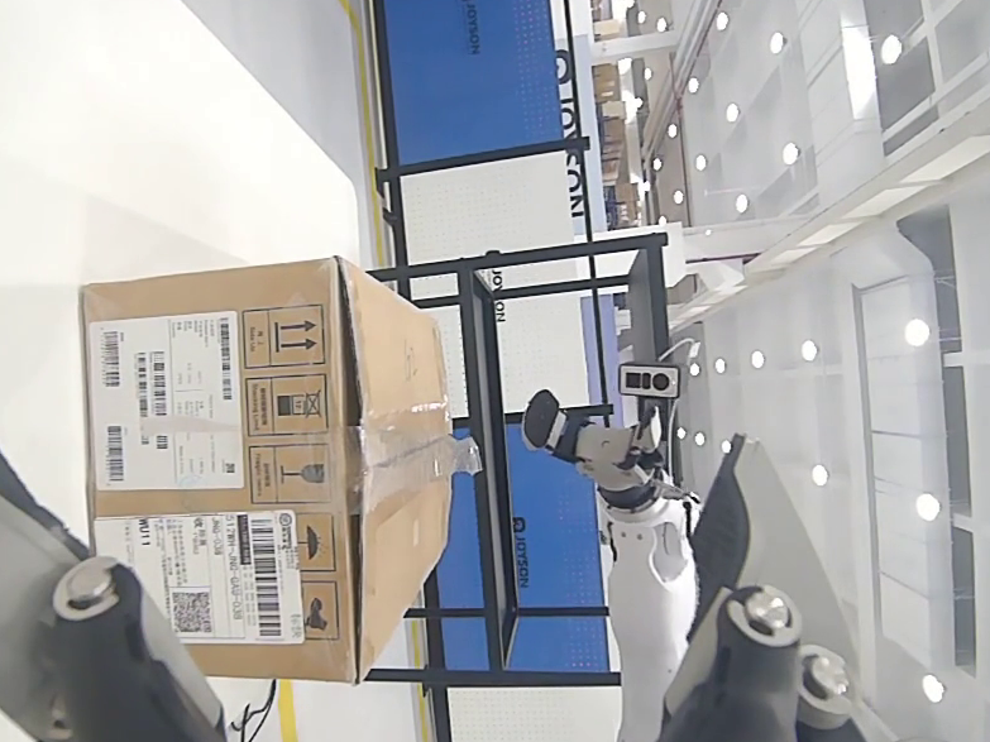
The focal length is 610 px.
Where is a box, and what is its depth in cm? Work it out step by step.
Position in the image: (273, 454)
Edge pixels: (259, 267), (302, 678)
Apparent size = sqrt((302 - 259)**2 + (678 - 267)**2) = 413 px
Real size ~ 23.1 cm
Depth = focal length * real size / apparent size = 610 * 23.1 / 413 = 34.1 cm
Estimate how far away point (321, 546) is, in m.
0.334
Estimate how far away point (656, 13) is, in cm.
488.1
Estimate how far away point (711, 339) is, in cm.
595.4
